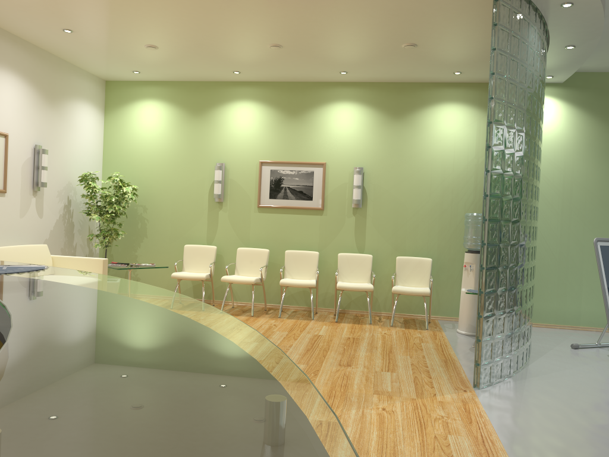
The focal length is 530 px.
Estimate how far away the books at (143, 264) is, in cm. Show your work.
Opposite edges: (130, 264), (155, 264)
Real size ≈ 34.0 cm
Size in pixels = 155 - 130 = 25 px
Depth = focal length · real size / size in pixels = 530 · 34.0 / 25 = 720.8 cm
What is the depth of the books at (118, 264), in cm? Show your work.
Opposite edges: (109, 264), (129, 264)
Real size ≈ 26.9 cm
Size in pixels = 129 - 109 = 20 px
Depth = focal length · real size / size in pixels = 530 · 26.9 / 20 = 712.9 cm
